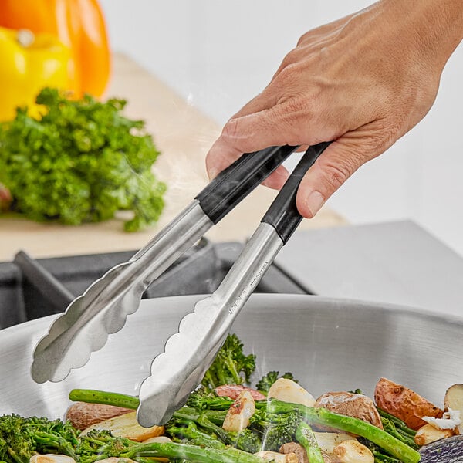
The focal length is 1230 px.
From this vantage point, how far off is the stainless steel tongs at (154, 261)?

78.9 cm.

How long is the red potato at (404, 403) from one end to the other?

4.7 cm.

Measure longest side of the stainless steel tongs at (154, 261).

24.0 cm.

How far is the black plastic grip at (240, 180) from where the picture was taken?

80.6 cm.

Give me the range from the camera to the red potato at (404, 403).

81.7 cm.

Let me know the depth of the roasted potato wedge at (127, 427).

79.1 cm.

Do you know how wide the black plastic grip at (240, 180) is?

2.2 cm.

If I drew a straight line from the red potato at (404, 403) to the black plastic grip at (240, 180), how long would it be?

18.4 cm.

